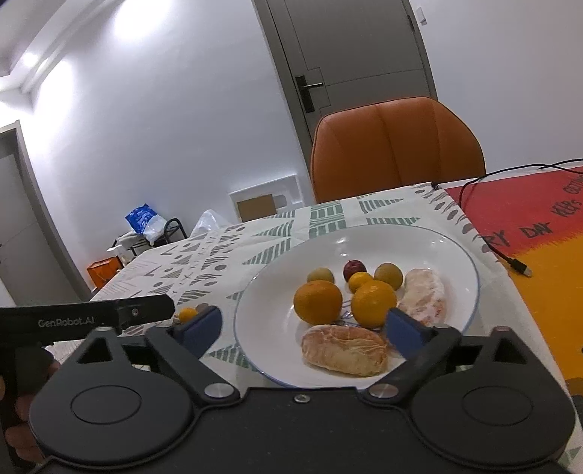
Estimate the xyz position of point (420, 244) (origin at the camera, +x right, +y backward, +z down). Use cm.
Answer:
(12.7, -25.6, 0.7)

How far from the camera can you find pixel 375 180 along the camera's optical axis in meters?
0.71

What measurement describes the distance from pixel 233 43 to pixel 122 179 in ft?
4.31

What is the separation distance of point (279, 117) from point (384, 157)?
1.06m

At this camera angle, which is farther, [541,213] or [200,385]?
[541,213]

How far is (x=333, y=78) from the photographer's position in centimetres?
143.8

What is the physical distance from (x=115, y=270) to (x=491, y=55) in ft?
9.47

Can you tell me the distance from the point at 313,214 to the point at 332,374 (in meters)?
0.34

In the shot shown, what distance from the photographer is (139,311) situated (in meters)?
0.17

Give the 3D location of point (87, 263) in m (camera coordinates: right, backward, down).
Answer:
(-2.123, -2.335, 0.262)

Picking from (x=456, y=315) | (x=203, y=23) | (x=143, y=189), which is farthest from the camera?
(x=143, y=189)

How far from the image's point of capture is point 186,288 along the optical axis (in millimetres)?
372

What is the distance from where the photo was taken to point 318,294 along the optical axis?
229 mm

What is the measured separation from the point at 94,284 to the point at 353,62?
9.854ft

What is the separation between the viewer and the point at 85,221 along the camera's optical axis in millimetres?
2112

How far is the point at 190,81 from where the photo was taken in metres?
1.53

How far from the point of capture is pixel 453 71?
3.423ft

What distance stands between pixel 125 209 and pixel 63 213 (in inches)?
36.79

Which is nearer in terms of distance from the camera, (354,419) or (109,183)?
(354,419)

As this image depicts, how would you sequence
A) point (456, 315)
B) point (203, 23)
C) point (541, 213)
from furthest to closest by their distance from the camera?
point (203, 23)
point (541, 213)
point (456, 315)

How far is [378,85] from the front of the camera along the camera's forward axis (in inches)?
55.53

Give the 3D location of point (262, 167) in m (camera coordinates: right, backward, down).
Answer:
(-0.183, -1.735, -0.442)

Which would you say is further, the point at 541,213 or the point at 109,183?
the point at 109,183
